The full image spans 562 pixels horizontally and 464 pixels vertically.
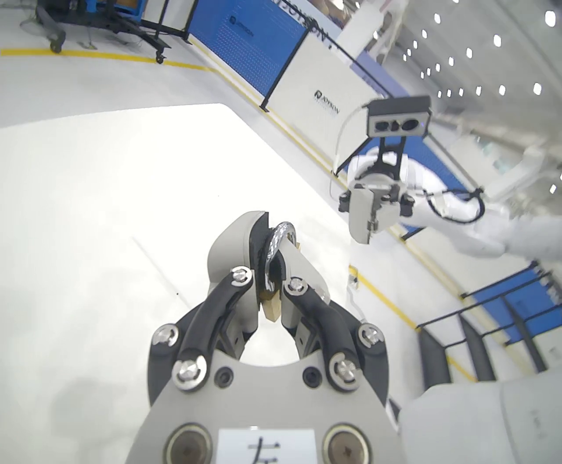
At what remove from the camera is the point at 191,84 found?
2.23 meters

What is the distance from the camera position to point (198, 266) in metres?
0.30

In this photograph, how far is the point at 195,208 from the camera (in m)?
0.35

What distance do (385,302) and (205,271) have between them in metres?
2.23

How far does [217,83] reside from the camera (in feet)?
8.63

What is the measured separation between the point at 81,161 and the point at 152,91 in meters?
2.02

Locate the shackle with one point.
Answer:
[282, 232]

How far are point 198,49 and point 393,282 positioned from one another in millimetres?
3984

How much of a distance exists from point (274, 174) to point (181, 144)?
262 millimetres

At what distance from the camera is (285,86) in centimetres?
275.5

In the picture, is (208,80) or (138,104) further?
(208,80)

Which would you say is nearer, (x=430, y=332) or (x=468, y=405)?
(x=468, y=405)

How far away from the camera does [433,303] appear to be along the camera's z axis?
2.73 meters

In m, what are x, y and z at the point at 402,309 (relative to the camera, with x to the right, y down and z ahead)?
(1.364, 0.803, 2.169)

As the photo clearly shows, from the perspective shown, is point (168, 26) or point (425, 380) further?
point (168, 26)

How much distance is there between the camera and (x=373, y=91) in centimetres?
250.0

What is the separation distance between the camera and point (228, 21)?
99.08 inches

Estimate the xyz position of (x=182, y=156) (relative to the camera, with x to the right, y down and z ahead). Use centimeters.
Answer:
(-17.7, -15.0, 40.4)
